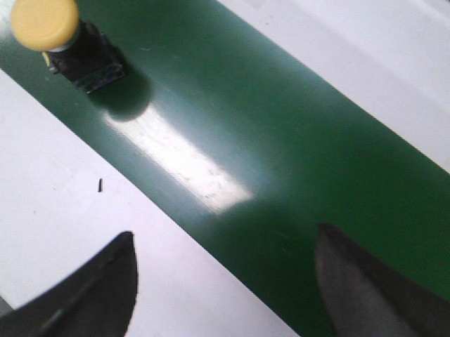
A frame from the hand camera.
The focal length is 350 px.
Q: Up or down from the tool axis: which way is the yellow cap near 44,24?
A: up
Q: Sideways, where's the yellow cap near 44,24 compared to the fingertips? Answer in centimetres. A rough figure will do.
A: left by 8
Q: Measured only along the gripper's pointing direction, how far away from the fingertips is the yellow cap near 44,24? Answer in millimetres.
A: 71
